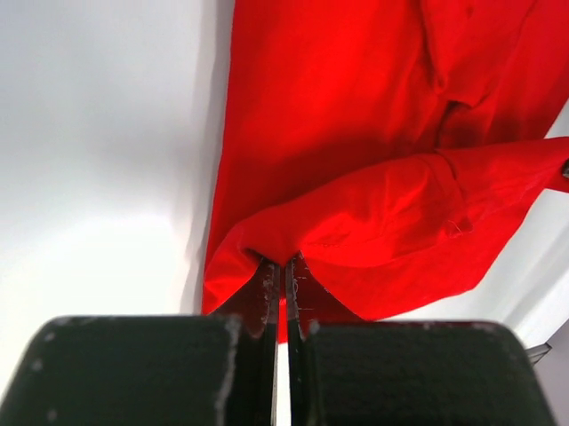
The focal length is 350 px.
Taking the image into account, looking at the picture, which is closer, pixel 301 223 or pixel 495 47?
pixel 301 223

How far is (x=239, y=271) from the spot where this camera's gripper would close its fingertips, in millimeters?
21

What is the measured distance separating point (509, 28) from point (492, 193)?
8.5 centimetres

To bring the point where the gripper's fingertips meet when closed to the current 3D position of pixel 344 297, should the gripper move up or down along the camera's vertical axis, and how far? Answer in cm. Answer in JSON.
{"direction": "down", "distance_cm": 3.8}

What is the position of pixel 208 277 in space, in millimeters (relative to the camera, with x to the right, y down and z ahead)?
(-38, 30, 168)

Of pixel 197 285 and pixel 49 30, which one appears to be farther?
pixel 197 285

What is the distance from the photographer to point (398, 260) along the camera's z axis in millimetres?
242

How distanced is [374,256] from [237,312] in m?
0.134

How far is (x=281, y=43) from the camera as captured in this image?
0.435 feet

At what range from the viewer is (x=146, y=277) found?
177mm

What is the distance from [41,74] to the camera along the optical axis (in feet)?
0.368

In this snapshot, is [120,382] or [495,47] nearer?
[120,382]

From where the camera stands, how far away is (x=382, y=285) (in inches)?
9.90

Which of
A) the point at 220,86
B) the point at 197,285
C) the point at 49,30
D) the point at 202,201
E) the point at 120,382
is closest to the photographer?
the point at 120,382

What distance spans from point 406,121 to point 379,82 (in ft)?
0.101

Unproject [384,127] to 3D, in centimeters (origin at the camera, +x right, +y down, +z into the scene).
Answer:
(5.0, -4.6, 17.9)

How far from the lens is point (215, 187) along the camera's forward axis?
160mm

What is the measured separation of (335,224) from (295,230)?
0.022 meters

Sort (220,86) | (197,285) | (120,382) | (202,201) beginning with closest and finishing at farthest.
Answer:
(120,382) → (220,86) → (202,201) → (197,285)

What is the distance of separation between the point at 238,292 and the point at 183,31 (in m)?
0.094

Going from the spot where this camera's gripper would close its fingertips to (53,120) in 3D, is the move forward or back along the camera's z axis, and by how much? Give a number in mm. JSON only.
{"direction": "back", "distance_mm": 29}

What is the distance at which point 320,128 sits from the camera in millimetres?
163

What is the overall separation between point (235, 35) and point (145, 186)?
72 mm

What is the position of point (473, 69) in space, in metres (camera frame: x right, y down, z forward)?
(0.096, -0.076, 0.178)

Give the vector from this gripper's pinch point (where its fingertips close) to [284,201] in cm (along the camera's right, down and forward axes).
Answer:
(0.0, -2.5, 2.8)

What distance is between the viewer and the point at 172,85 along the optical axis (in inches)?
5.16

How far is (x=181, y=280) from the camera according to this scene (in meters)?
0.188
